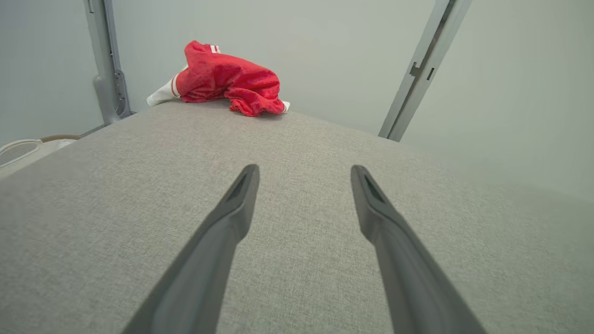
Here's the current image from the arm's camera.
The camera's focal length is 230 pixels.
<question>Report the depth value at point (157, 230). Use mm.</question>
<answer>203 mm</answer>
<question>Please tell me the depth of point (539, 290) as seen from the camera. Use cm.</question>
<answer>23 cm</answer>
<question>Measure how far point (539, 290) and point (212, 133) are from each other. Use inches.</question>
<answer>17 in</answer>
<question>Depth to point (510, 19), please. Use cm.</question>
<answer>54 cm</answer>
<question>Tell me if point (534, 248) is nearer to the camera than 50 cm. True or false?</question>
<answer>true</answer>
